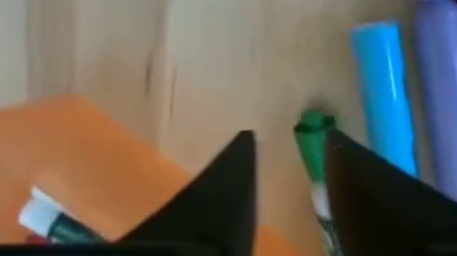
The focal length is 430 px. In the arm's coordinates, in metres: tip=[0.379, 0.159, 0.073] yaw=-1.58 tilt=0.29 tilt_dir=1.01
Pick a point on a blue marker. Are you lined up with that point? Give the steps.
Blue marker: pixel (381, 67)
Spot straight below the gripper: (326, 89)
Error right in the picture ≈ 0.021 m
Error up in the picture ≈ 0.012 m
Picture right, in the arm's axes = (cos(yaw), sin(yaw)) = (cos(-1.58), sin(-1.58)) = (-0.009, -1.000)
Picture up, in the arm's axes = (-sin(yaw), cos(yaw)) = (1.000, -0.009)
Move = error right × picture right + error up × picture up = 0.021 × (-0.009, -1.000) + 0.012 × (1.000, -0.009) = (0.012, -0.021) m
New position = tip + move = (0.379, 0.159) + (0.012, -0.021) = (0.391, 0.138) m
Length of the move = √(0.012² + (-0.021)²) = 0.024 m
Lined up (within 0.02 m)? 0.024 ≥ 0.02, so no
